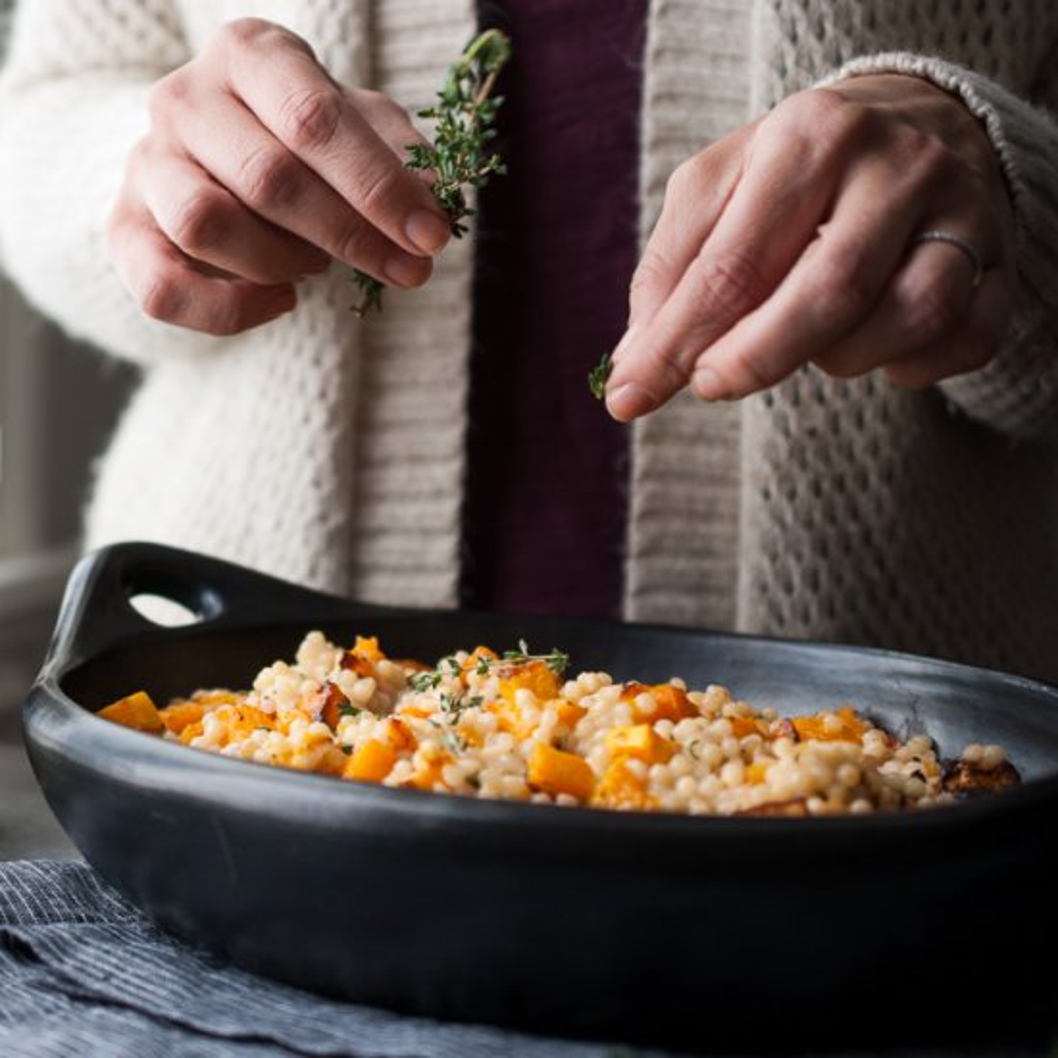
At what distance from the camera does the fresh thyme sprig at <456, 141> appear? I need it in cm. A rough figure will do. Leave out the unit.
72
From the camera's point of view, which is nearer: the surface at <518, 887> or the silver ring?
surface at <518, 887>
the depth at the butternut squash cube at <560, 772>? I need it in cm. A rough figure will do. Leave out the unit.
58
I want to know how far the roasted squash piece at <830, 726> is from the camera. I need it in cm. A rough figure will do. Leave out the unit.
65
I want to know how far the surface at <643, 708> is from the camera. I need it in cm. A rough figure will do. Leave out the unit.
62
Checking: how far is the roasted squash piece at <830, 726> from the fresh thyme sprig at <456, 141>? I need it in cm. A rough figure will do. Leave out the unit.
21
